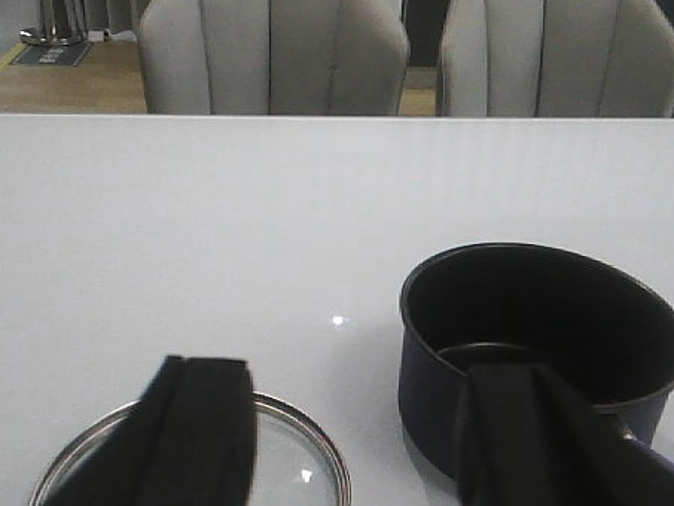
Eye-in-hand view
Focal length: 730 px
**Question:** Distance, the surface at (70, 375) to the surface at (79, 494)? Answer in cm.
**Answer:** ~45.3 cm

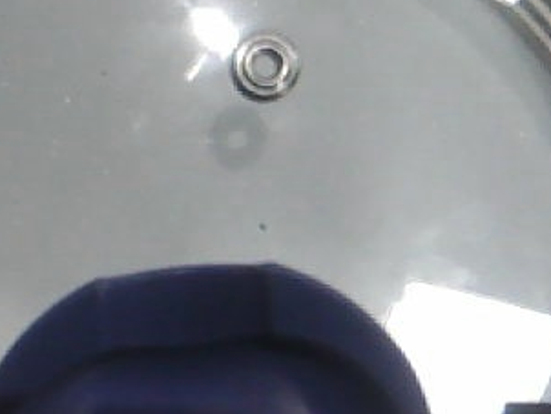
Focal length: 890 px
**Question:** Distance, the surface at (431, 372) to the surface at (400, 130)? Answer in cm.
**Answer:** ~4.9 cm

